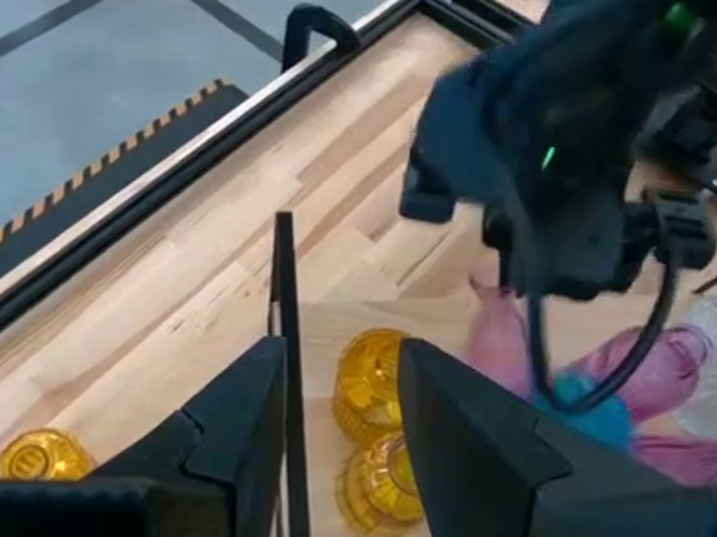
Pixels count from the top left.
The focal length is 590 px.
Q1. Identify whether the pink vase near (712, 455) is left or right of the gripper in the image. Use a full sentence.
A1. The lateral correction needed for the pink vase near (712, 455) is to the right.

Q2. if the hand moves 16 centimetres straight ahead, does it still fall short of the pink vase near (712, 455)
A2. yes

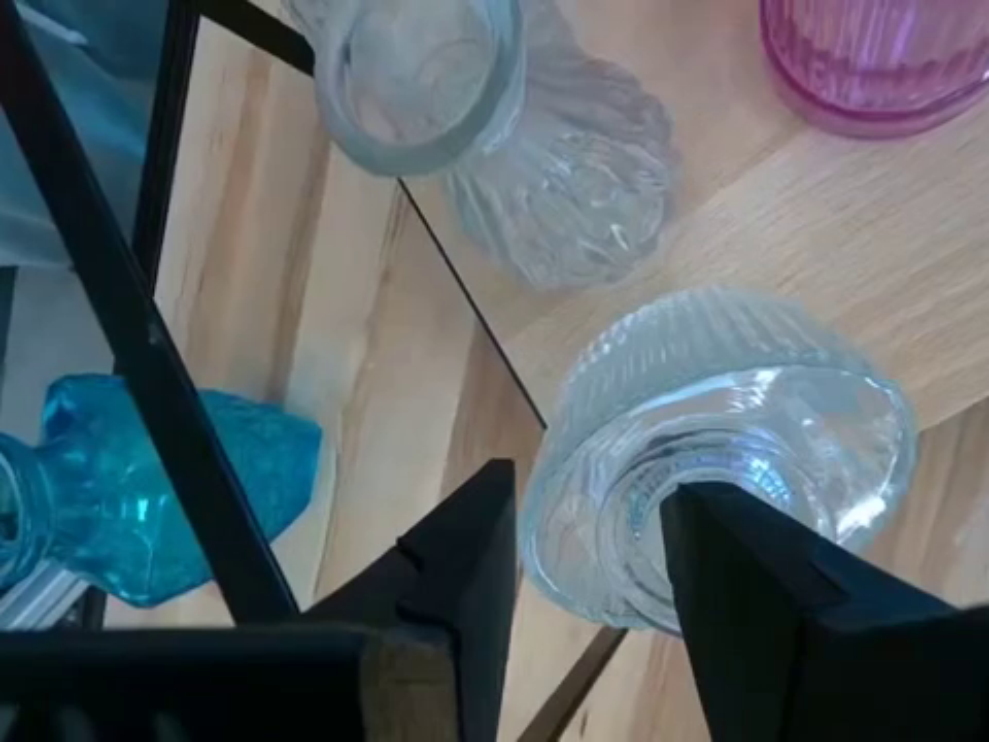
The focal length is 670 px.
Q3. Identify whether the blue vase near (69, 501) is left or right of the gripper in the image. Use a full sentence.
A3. The lateral correction needed for the blue vase near (69, 501) is to the left.

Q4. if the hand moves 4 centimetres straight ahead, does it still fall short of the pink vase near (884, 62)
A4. yes

